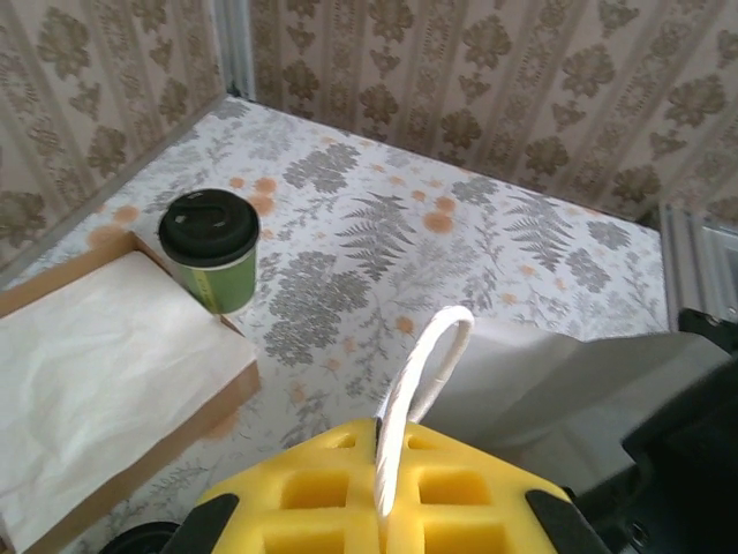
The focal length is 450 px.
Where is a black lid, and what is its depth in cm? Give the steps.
Location: (209, 227)
Endpoints: (159, 228), (258, 228)
Span in pixels = 258 − 159 = 99 px
True span ≈ 8.5 cm
Distance = focal length × true span ÷ span in pixels = 450 × 8.5 ÷ 99 = 38.6 cm
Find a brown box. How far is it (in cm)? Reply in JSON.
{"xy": [96, 507], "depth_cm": 32.7}
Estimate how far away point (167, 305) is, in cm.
42.7
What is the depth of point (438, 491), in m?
0.072
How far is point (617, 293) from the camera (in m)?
0.565
